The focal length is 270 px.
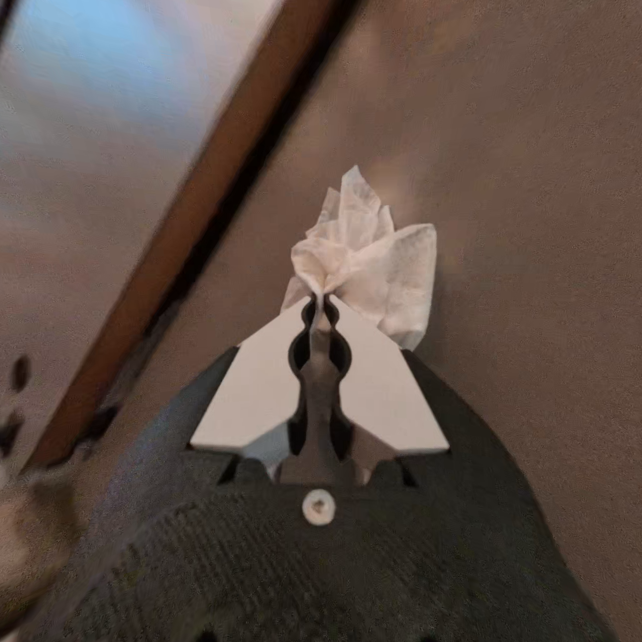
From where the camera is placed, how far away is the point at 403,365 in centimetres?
8.8

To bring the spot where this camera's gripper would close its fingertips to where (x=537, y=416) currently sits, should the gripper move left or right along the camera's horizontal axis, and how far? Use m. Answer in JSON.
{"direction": "right", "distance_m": 0.088}

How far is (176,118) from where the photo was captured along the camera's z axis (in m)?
0.19

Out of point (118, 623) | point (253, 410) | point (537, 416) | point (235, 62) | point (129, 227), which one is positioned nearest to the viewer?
point (118, 623)

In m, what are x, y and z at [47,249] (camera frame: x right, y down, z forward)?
(-0.259, -0.067, 0.255)

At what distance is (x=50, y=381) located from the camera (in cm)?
22.6

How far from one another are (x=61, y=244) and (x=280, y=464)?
0.905 feet

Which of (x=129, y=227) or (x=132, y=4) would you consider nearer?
(x=129, y=227)

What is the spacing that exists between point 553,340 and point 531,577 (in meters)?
0.10

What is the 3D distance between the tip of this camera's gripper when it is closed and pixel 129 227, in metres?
0.16

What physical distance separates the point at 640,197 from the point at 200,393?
174 mm

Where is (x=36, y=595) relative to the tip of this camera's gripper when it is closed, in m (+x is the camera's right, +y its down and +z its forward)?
(-0.250, 0.255, 0.084)

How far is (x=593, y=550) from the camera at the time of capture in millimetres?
98

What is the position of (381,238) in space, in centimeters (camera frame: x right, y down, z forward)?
(3.1, -4.3, 14.0)

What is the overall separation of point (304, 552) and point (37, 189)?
1.355ft

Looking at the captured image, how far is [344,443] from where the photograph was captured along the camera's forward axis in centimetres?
7.4

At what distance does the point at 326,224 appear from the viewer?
15.5cm

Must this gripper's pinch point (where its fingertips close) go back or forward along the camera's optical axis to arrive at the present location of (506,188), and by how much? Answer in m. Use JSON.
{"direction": "back", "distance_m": 0.029}

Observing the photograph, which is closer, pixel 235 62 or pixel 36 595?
pixel 235 62

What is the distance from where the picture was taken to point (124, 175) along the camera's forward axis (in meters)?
0.21

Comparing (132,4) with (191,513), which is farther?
(132,4)

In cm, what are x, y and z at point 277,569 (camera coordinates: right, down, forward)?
(-0.7, 3.9, 4.3)

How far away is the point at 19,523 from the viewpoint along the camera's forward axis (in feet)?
0.84

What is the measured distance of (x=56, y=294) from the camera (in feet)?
0.78

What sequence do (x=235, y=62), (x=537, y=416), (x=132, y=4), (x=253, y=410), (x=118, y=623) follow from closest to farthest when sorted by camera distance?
(x=118, y=623)
(x=253, y=410)
(x=537, y=416)
(x=235, y=62)
(x=132, y=4)

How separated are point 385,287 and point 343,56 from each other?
156 millimetres
